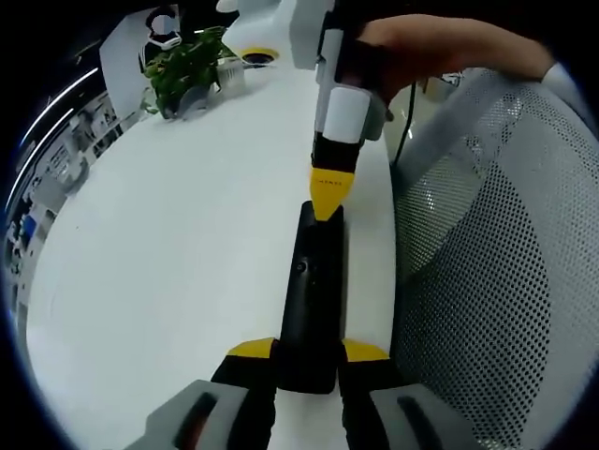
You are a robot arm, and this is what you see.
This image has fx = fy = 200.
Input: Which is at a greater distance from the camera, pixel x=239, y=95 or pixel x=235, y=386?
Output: pixel x=239, y=95
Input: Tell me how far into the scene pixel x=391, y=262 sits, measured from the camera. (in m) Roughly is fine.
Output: roughly 0.15 m
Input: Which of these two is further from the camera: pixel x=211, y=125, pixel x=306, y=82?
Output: pixel x=306, y=82
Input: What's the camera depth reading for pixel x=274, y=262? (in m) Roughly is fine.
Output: roughly 0.16 m
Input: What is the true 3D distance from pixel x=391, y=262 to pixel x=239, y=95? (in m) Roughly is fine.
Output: roughly 0.64 m
